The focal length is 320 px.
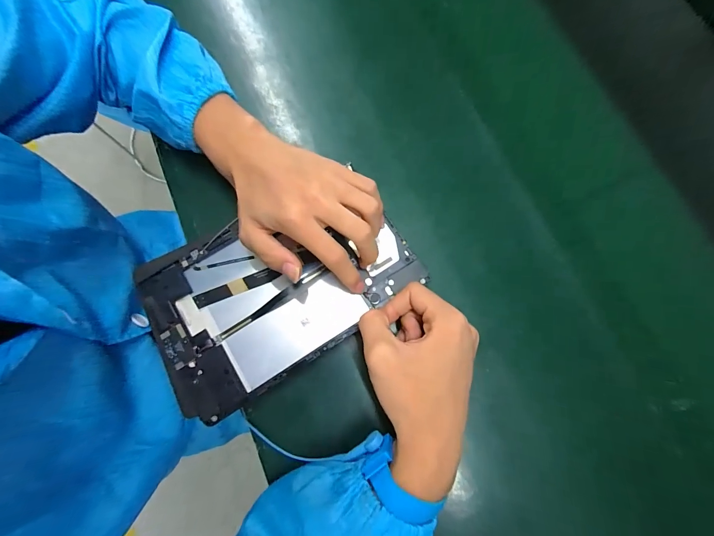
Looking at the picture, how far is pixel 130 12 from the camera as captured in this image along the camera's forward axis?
0.302 meters

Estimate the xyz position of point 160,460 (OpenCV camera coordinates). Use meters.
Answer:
(-0.171, 0.167, 0.278)

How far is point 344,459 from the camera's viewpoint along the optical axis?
0.255 m

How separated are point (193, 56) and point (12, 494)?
0.355 m

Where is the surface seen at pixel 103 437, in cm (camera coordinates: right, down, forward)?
(-20.1, 13.4, 25.3)

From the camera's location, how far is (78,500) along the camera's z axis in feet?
0.719

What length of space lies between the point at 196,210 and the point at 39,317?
16.5 centimetres

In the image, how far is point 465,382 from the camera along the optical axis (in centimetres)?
22.5

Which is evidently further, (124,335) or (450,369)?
(124,335)

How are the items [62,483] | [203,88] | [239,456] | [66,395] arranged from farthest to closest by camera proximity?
[239,456], [203,88], [66,395], [62,483]

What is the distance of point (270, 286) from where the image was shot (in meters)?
0.307

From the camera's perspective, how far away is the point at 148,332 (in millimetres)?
340

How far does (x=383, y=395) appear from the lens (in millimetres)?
229

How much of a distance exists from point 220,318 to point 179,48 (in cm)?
25.6

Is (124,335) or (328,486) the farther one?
(124,335)

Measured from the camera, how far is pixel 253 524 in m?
0.252

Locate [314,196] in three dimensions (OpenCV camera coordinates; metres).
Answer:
(-0.034, -0.057, 0.255)

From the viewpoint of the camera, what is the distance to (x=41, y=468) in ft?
0.701

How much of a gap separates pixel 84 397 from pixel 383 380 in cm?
23.5

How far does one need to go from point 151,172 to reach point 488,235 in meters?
1.141

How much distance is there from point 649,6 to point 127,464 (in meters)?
0.845

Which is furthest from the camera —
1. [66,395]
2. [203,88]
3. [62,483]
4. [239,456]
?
[239,456]

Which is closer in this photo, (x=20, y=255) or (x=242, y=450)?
(x=20, y=255)
